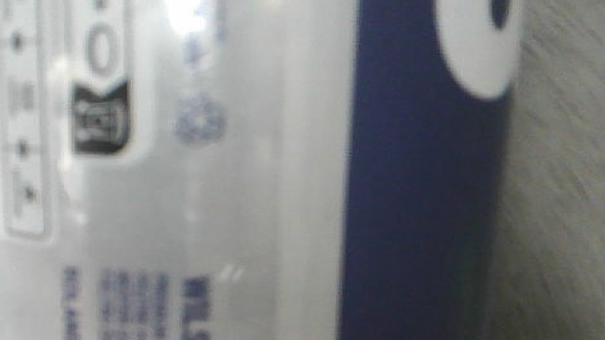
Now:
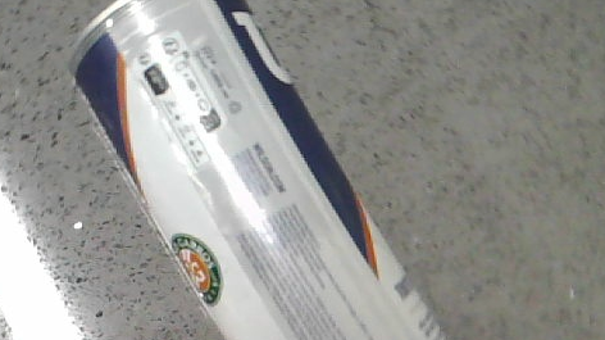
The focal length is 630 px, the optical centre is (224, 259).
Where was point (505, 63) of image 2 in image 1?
out of view
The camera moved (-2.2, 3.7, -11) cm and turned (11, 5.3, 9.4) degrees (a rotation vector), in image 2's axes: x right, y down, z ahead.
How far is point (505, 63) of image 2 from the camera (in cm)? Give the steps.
Same point in image 1: out of view, so can't triangulate
Depth by eye ≈ 30.6 cm
